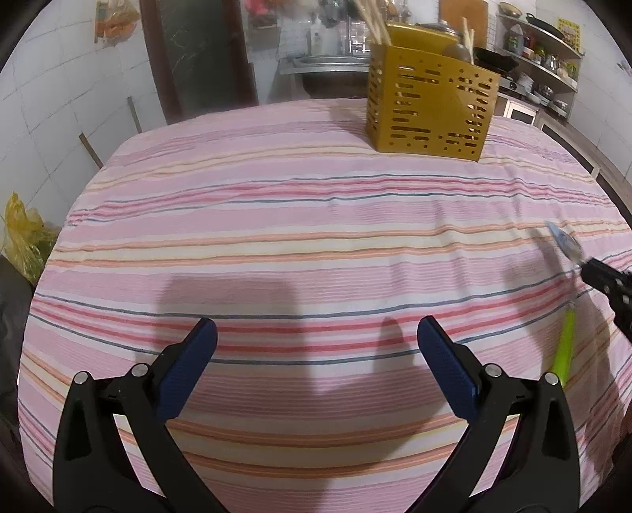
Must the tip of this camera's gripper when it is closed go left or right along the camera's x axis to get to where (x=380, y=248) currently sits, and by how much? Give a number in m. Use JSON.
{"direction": "right", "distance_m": 0.047}

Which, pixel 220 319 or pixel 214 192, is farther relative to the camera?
pixel 214 192

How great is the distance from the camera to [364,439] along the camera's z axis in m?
0.094

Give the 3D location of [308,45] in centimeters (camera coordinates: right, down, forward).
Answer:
(-4.4, -119.6, 104.5)

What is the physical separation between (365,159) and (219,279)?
191mm

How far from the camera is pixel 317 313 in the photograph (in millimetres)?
143

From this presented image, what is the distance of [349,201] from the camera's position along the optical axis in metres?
0.205

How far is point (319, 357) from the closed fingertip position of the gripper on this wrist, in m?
0.024

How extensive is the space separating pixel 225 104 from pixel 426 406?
1713 millimetres

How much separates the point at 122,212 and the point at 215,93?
1.463m

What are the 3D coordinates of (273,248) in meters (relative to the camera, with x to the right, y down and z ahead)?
(-0.031, -0.002, 0.174)

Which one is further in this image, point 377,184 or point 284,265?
point 377,184

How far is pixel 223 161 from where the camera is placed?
25.6 centimetres

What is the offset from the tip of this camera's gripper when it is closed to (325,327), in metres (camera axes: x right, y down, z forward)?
(0.006, 0.009, 0.006)

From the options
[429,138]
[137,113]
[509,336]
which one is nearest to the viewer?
[509,336]

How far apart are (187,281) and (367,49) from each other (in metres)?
1.541

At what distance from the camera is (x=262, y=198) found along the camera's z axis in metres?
0.210

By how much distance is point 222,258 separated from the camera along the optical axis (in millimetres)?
169

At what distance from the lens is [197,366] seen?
0.280 feet

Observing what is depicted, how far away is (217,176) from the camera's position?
0.775 feet

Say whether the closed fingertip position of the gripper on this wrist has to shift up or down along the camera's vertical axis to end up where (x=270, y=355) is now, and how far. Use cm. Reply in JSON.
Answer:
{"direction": "down", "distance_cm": 2.4}

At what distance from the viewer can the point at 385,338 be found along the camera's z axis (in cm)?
13.0

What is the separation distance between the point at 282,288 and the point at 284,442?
94 millimetres

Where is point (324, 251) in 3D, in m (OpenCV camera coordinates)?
(0.006, 0.000, 0.171)

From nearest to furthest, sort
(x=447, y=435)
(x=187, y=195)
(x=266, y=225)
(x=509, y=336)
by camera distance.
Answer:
(x=447, y=435)
(x=509, y=336)
(x=266, y=225)
(x=187, y=195)

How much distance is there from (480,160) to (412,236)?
206 millimetres

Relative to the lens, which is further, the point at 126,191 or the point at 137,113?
the point at 137,113
